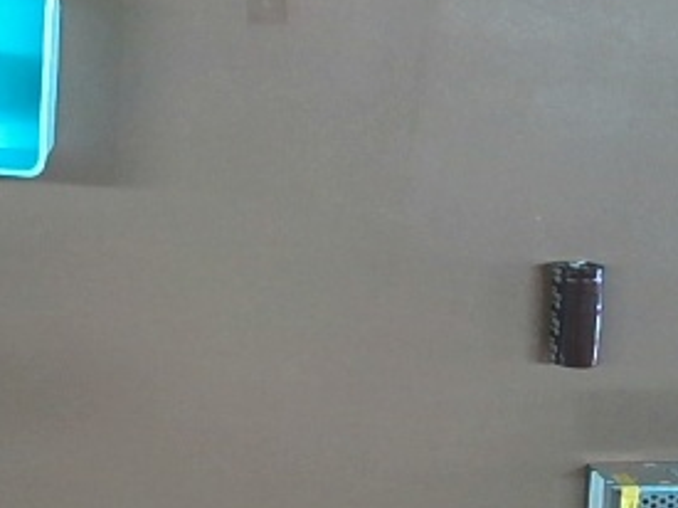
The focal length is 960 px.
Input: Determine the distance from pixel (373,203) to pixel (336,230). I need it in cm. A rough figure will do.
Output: ~3 centimeters
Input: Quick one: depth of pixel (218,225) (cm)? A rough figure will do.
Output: ~57 centimeters
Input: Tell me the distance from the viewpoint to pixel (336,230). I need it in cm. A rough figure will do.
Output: ~58 centimeters
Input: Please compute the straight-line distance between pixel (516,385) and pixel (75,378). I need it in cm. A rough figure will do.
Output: ~27 centimeters
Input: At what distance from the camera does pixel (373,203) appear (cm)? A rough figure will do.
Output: ~58 centimeters
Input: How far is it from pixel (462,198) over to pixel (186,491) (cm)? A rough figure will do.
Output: ~25 centimeters
